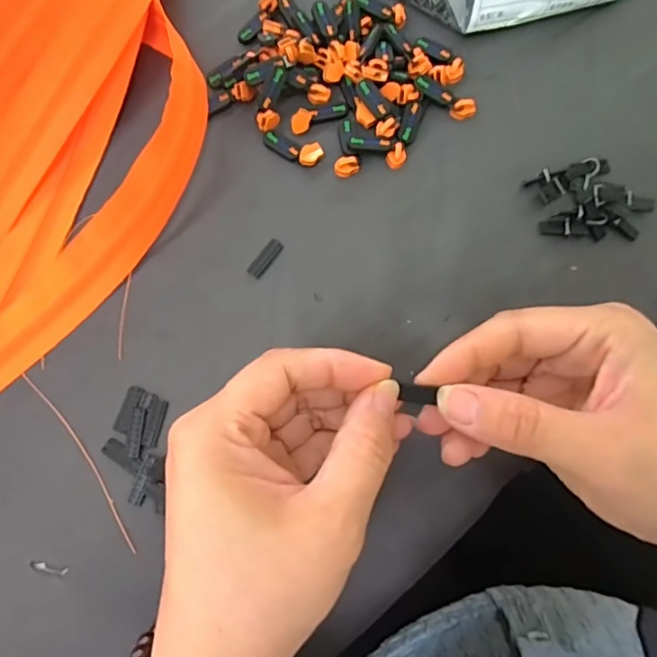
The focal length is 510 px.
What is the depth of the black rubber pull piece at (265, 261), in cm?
28.5
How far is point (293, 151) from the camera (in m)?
0.295
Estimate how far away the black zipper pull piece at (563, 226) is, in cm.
28.4
